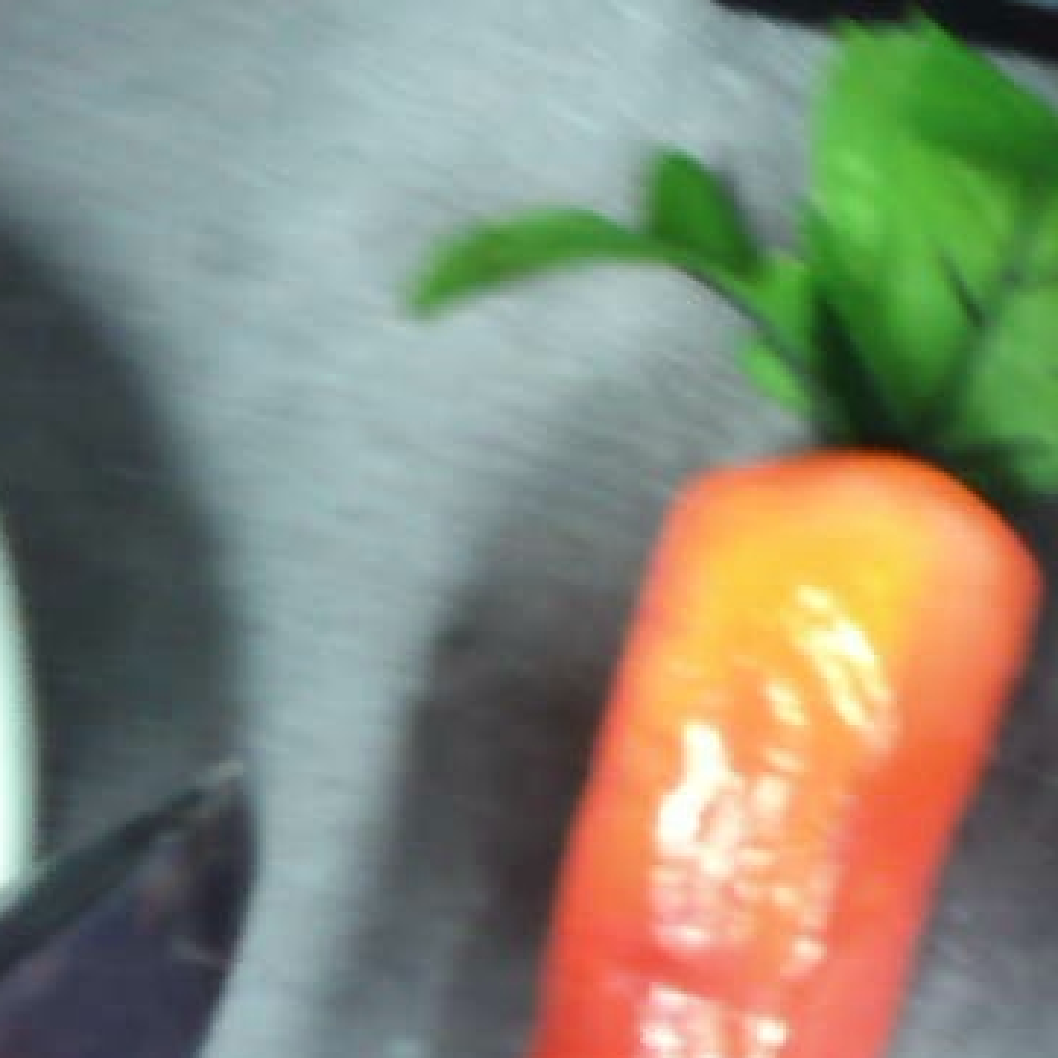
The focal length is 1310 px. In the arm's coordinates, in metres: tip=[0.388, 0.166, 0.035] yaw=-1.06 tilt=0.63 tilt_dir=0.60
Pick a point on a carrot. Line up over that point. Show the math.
Carrot: pixel (773, 796)
Spot straight below the gripper: (708, 811)
Gap right in the picture: about 0.007 m
Gap up in the picture: about 0.000 m
Picture right, in the arm's axes = (cos(yaw), sin(yaw)) = (cos(-1.06), sin(-1.06)) = (0.489, -0.872)
Picture up, in the arm's axes = (-sin(yaw), cos(yaw)) = (0.872, 0.489)
Move = gap right * picture right + gap up * picture up = 0.007 * (0.489, -0.872) + 0.000 * (0.872, 0.489) = (0.003, -0.006) m
New position = tip + move = (0.388, 0.166) + (0.003, -0.006) = (0.391, 0.160) m
Distance to move = sqrt(0.003^2 + (-0.006)^2) = 0.007 m
Lined up already (within 0.02 m)? 0.007 < 0.02, so yes
